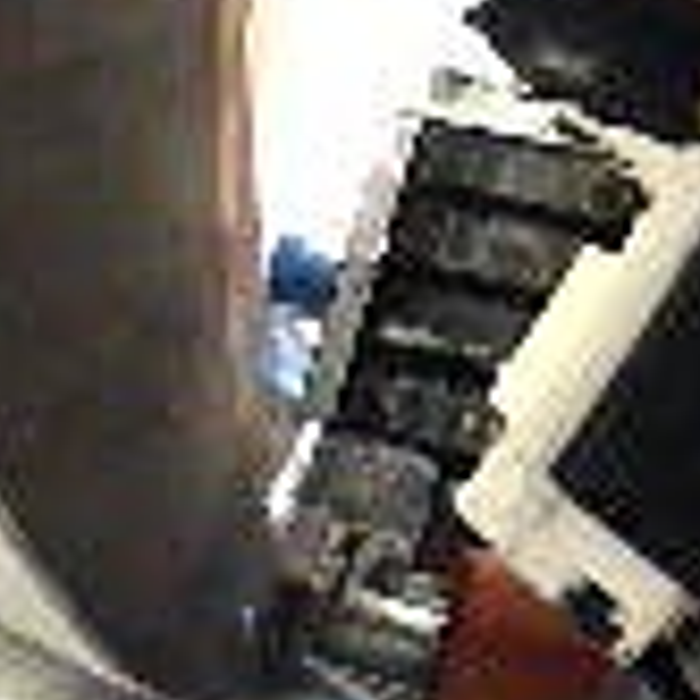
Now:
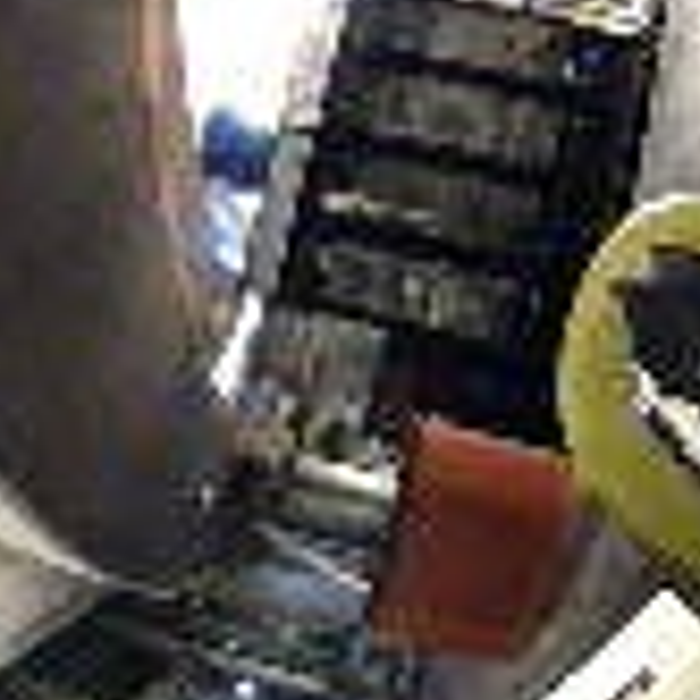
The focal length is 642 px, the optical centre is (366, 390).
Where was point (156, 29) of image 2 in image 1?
[231, 161]
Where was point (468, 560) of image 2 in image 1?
[514, 696]
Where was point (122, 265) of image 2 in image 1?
[184, 377]
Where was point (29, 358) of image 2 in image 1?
[87, 461]
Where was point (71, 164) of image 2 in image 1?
[145, 279]
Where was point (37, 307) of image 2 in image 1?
[100, 413]
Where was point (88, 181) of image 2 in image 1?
[159, 296]
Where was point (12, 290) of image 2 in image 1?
[78, 394]
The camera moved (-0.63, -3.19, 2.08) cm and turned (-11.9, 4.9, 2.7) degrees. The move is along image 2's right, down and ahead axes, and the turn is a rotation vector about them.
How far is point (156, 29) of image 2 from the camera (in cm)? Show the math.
Same point in image 1: (231, 161)
Lens distortion: too large to triangulate
Estimated depth ≈ 228.5 cm
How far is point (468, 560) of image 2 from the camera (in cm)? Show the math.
Same point in image 1: (514, 696)
Lens distortion: too large to triangulate
Estimated depth ≈ 248.4 cm
